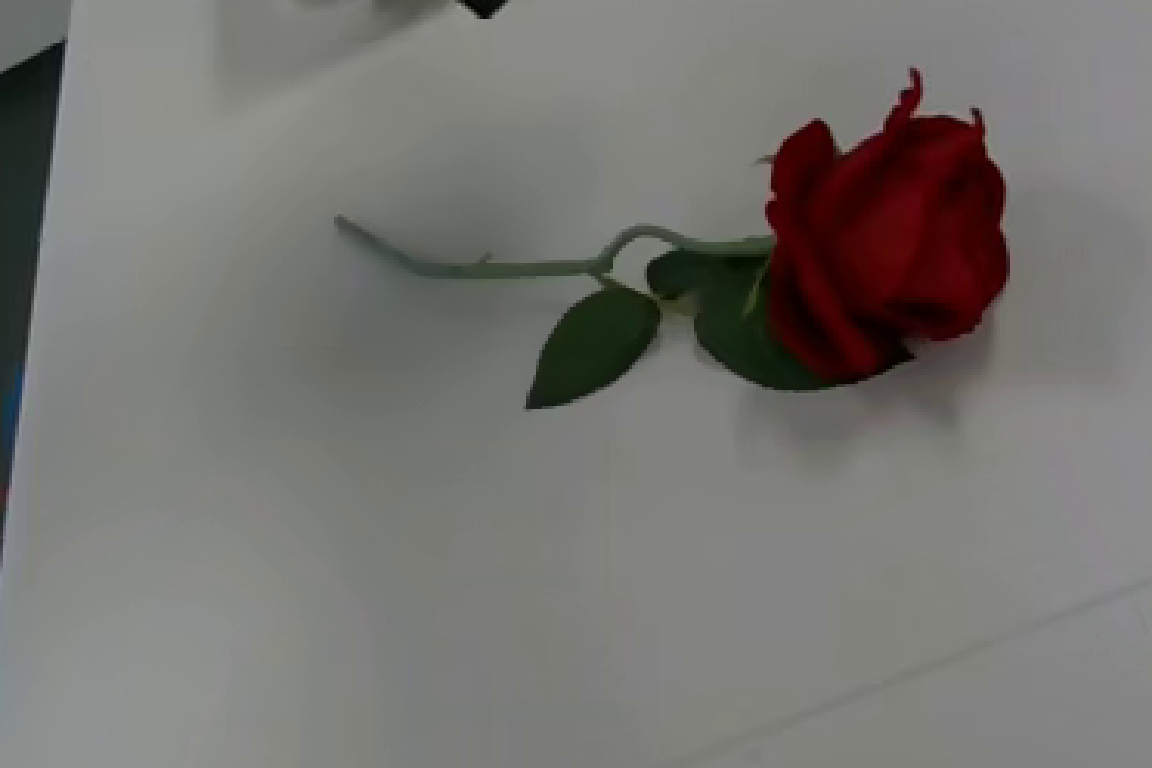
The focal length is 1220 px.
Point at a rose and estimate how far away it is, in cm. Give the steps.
Position in the image: (881, 243)
Opposite edges: (766, 281), (1003, 174)
Span in pixels = sqrt((1003 - 766)^2 + (281 - 174)^2) = 260 px
True span ≈ 7.7 cm
Distance from the camera = focal length * true span / span in pixels = 1220 * 7.7 / 260 = 36.1 cm
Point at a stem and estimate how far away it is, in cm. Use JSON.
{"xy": [351, 230], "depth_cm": 54.6}
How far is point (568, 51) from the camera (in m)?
0.557
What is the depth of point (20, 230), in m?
2.295
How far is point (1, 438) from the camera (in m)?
1.951
